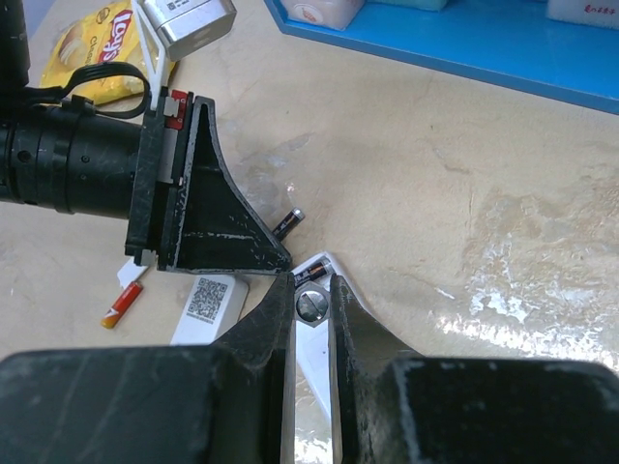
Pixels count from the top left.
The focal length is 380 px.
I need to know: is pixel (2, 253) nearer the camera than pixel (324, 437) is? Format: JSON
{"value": false}
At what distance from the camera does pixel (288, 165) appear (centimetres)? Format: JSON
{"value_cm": 31.1}
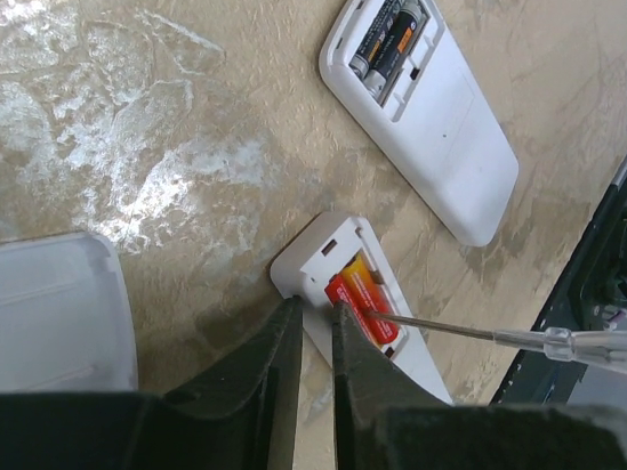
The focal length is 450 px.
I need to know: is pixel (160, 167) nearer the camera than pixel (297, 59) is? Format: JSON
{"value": true}
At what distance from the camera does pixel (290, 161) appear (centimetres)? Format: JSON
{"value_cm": 15.3}
